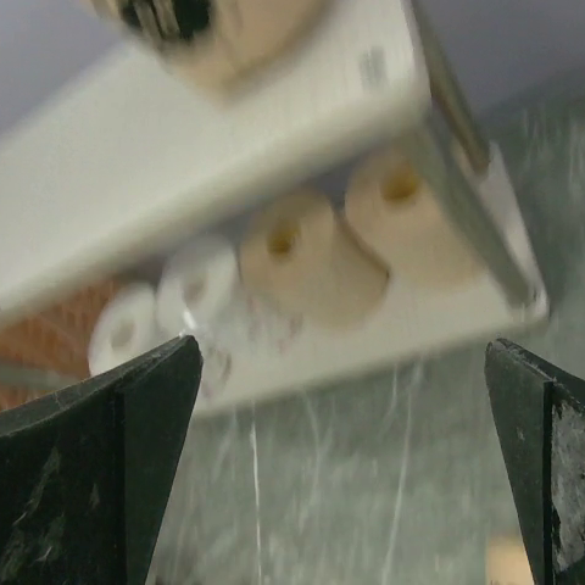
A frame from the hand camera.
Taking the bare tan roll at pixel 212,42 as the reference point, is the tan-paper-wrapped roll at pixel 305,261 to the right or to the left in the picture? right
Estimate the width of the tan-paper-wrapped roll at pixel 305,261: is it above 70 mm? yes
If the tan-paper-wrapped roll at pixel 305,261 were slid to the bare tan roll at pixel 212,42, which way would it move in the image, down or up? up
